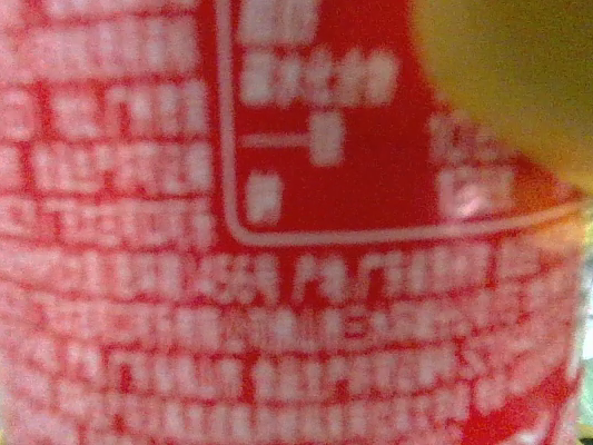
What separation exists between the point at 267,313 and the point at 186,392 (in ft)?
0.050

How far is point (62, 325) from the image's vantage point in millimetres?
58

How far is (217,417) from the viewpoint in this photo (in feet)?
0.184

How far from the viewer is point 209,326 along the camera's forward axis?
0.178 feet

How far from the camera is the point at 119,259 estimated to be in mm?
54

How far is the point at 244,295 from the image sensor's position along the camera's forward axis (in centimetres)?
5.3

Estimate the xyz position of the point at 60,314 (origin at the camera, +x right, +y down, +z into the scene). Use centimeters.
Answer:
(-3.2, 1.2, 5.7)

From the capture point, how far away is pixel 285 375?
5.5cm

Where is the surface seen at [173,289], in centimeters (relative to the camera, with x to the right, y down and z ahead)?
(-1.5, 0.8, 5.4)

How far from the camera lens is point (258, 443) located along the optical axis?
5.7 centimetres

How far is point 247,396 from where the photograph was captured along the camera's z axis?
0.056 meters

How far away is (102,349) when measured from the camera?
0.186 ft

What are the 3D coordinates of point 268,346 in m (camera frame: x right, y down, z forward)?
(-0.004, 0.016, 0.055)

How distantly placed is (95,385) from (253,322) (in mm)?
24
